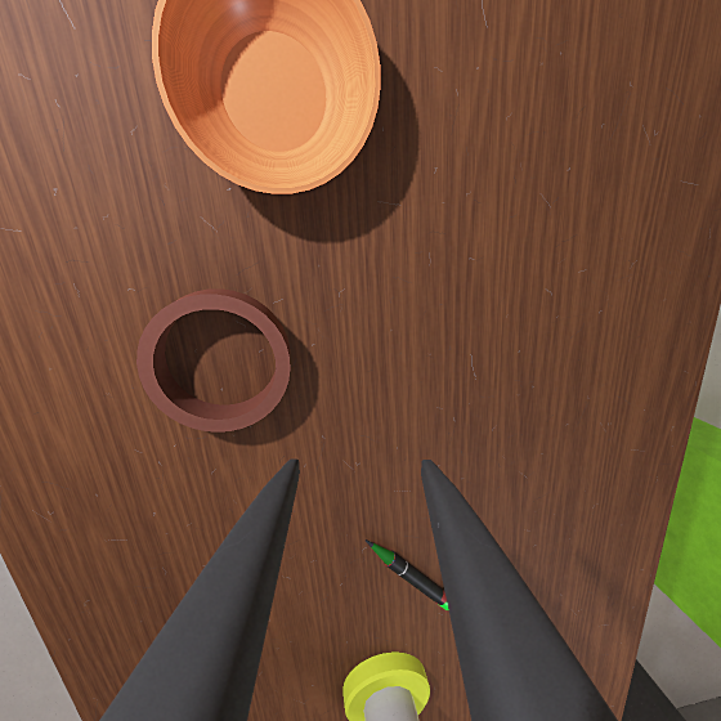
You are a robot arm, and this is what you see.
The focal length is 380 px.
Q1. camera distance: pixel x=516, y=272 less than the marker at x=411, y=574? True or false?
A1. True.

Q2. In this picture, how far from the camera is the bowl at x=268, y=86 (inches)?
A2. Approx. 8.7 inches.

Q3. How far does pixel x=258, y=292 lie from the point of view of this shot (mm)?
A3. Approx. 261 millimeters.

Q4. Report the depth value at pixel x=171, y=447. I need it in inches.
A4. Approx. 11.2 inches.

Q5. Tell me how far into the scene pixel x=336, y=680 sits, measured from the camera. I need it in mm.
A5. Approx. 394 millimeters.

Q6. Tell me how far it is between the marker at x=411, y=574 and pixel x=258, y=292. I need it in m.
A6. Approx. 0.283 meters.

